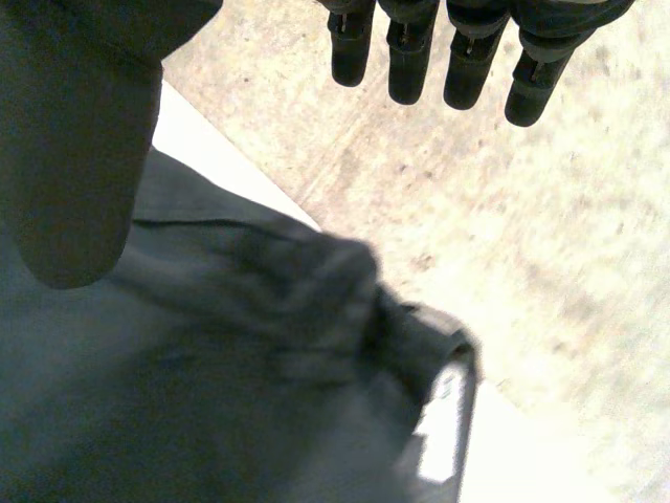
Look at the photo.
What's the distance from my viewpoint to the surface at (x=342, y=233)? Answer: 648 millimeters
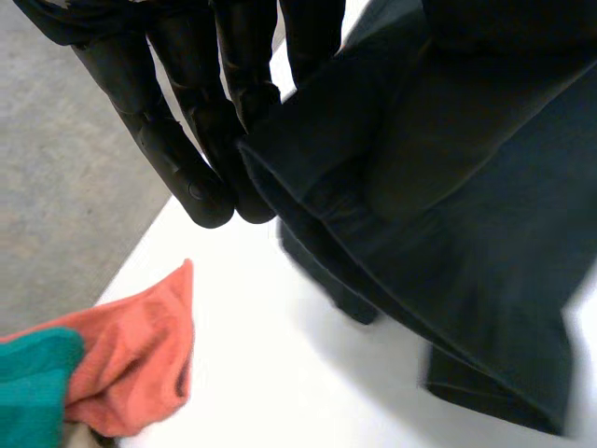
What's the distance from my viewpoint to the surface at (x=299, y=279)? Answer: 381 millimeters
